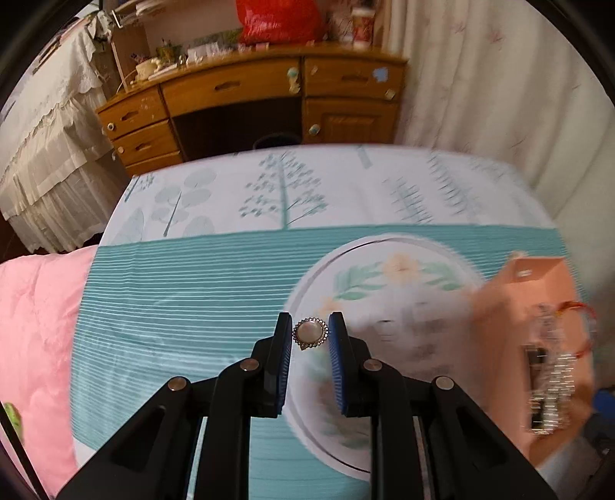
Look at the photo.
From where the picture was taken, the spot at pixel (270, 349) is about 3.6 inches away.
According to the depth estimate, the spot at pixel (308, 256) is 7.7 inches from the camera.
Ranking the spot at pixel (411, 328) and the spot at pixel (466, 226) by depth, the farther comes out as the spot at pixel (466, 226).
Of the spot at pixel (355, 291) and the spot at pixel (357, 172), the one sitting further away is the spot at pixel (357, 172).
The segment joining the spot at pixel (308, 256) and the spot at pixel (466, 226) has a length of 6.9 inches.
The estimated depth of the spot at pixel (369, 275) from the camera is 7.3 inches.
